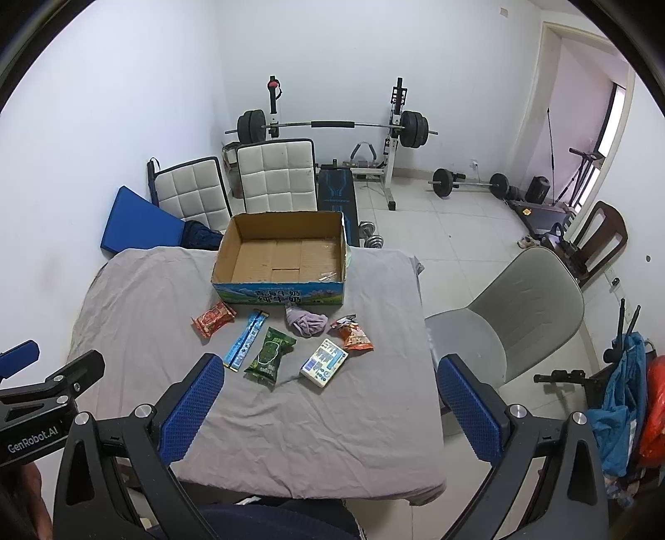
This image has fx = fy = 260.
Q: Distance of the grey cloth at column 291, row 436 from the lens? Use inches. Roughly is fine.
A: ~18 in
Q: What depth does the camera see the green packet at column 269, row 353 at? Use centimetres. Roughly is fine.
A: ~54 cm
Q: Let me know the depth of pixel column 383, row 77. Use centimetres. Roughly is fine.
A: ~156 cm
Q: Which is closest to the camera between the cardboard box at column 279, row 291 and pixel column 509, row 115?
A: the cardboard box at column 279, row 291
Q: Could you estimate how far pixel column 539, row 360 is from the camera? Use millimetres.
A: ~653 mm
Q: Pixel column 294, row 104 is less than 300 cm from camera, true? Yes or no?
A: yes
